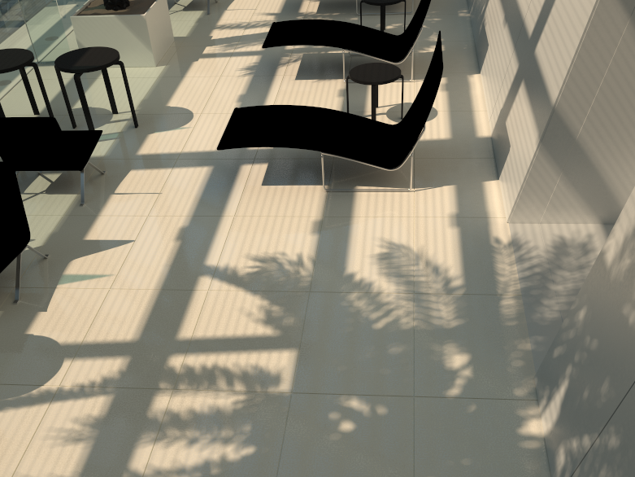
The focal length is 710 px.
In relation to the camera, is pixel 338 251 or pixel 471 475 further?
pixel 338 251

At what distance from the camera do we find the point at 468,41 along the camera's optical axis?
10195 mm

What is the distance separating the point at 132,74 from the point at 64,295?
4.83m

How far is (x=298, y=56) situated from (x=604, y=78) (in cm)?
522

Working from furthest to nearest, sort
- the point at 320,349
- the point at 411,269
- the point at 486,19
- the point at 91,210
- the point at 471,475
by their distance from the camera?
1. the point at 486,19
2. the point at 91,210
3. the point at 411,269
4. the point at 320,349
5. the point at 471,475

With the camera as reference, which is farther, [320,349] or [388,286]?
[388,286]

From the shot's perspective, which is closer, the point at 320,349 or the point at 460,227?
the point at 320,349

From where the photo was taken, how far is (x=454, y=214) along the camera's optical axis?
21.3 feet

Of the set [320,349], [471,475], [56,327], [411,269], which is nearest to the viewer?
[471,475]

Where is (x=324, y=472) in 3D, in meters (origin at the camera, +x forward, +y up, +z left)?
(4.09, -1.39, -0.04)

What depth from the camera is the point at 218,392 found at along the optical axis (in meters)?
4.73

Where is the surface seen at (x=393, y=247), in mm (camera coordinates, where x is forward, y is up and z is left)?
(6106, -77, -649)

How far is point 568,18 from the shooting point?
19.4 feet

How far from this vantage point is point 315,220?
6.53m

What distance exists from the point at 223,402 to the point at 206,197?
281 cm

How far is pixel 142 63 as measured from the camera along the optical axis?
10.0 metres

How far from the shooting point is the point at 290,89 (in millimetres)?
9143

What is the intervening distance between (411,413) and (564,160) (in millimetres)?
2685

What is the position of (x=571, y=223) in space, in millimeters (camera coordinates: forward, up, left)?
(6250, 124, -2206)

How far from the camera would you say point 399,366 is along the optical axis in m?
4.84

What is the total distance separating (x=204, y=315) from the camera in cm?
546

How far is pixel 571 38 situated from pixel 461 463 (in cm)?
341

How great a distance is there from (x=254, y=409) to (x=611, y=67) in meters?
3.63
